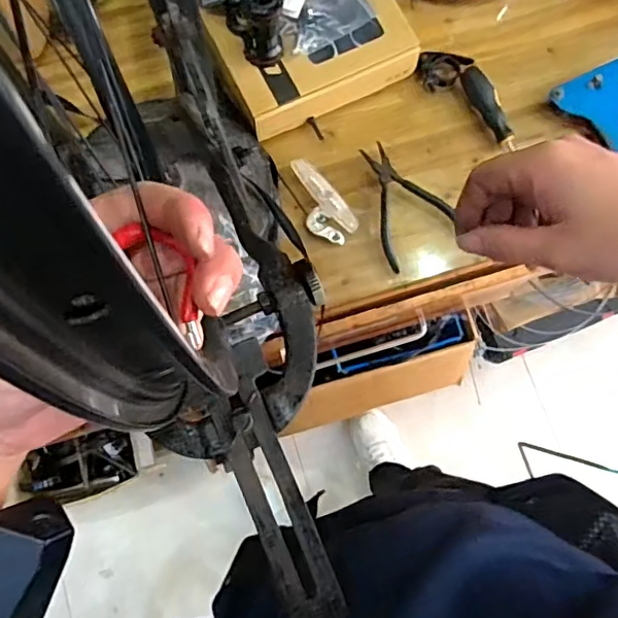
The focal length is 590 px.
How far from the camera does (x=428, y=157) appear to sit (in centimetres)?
74.0

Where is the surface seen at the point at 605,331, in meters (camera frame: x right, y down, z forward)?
(0.714, 0.052, 1.440)

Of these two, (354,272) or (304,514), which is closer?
(304,514)

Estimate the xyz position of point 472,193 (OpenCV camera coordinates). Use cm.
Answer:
(9.7, -6.9, 35.1)

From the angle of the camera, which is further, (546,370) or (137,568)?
(546,370)

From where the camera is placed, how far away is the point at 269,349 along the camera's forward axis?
716 millimetres

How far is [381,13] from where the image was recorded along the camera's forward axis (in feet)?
2.293

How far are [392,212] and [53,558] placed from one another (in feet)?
1.797

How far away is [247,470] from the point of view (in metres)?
0.310

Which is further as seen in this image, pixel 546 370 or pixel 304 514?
pixel 546 370

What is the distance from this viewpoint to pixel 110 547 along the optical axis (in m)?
1.330

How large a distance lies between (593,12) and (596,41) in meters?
0.043

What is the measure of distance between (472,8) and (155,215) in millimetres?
712

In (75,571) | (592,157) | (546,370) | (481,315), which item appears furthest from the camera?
(546,370)

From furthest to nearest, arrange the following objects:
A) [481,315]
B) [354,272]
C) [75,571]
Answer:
[75,571] → [481,315] → [354,272]

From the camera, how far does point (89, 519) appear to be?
1.309m

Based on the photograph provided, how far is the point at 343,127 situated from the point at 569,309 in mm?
592

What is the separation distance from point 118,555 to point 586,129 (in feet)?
4.134

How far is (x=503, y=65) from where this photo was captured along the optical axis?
0.751 meters

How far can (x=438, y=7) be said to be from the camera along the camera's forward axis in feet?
2.510

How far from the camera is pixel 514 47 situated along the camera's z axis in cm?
76.2

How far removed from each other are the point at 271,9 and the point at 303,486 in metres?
1.068

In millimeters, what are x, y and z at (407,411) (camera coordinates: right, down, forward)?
(226, 236, 1369)
